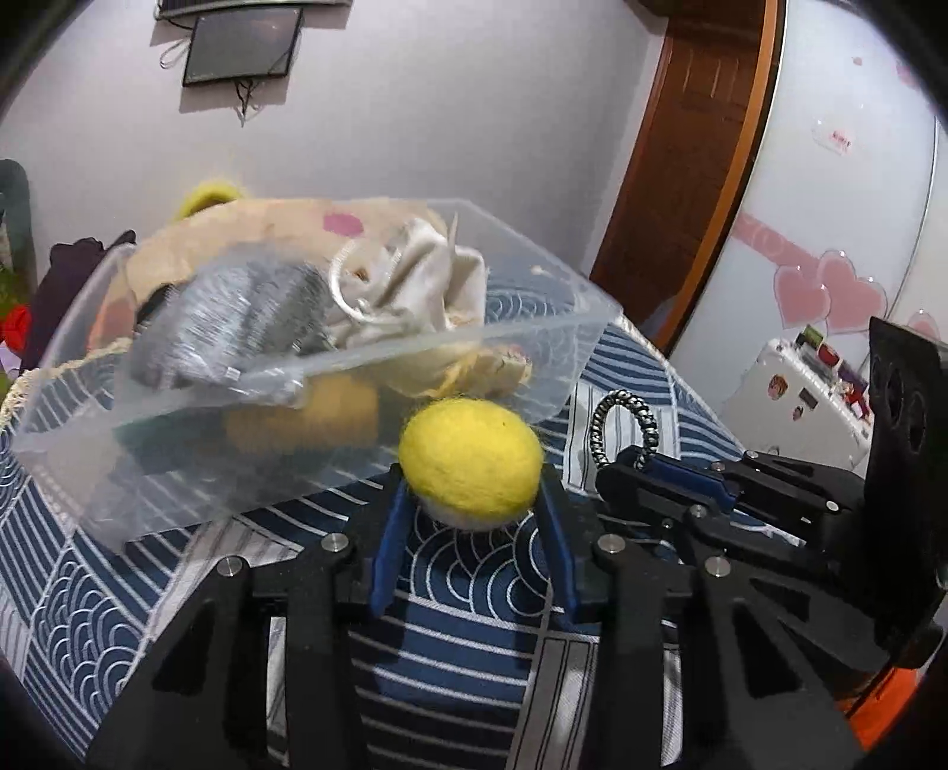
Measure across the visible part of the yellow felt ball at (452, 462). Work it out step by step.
True size ~ 4.3 cm
Edge pixels: (398, 456), (541, 473)
Apparent size = sqrt((541 - 398)**2 + (473 - 456)**2) = 144 px
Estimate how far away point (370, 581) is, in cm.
6.5
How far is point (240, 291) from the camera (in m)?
0.097
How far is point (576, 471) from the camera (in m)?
0.172
